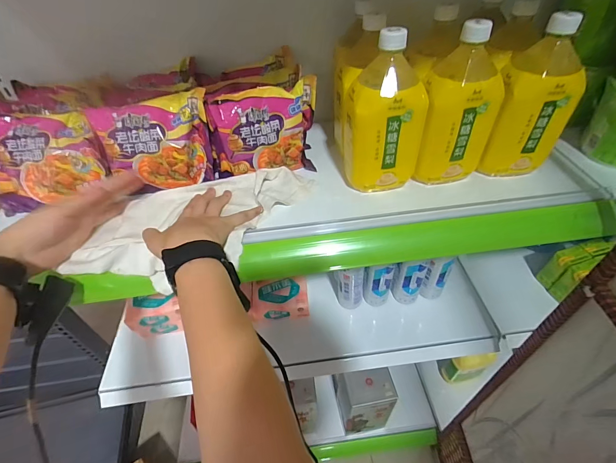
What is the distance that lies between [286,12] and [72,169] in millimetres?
509

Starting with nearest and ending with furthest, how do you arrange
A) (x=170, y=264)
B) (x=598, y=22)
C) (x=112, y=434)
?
(x=170, y=264) → (x=598, y=22) → (x=112, y=434)

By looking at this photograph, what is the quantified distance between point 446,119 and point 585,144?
10.90 inches

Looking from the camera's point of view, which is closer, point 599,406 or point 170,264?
point 170,264

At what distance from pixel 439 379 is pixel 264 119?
1.165m

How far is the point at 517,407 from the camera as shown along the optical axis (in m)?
0.695

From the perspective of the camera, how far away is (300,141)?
0.493 meters

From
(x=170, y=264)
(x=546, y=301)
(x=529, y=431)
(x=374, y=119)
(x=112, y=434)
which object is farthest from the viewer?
(x=112, y=434)

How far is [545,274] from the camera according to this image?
0.793 m

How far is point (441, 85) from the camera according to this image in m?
0.385

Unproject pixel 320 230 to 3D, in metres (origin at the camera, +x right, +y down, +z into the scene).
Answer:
(0.019, -0.001, 0.517)

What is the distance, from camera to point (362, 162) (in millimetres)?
437

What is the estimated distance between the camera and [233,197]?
48.5 cm

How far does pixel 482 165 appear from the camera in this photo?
470 mm

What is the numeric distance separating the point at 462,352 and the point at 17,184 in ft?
2.959

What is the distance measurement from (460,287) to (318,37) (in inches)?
25.96

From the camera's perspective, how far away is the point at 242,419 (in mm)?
203

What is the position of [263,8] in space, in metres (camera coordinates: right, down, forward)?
(-0.092, -0.463, 0.673)

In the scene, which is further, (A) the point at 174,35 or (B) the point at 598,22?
(A) the point at 174,35

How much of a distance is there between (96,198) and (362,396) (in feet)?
2.884

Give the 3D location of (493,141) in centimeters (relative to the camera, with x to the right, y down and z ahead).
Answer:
(25.2, -12.3, 44.2)

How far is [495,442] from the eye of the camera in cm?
78.7

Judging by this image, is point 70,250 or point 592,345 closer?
point 70,250
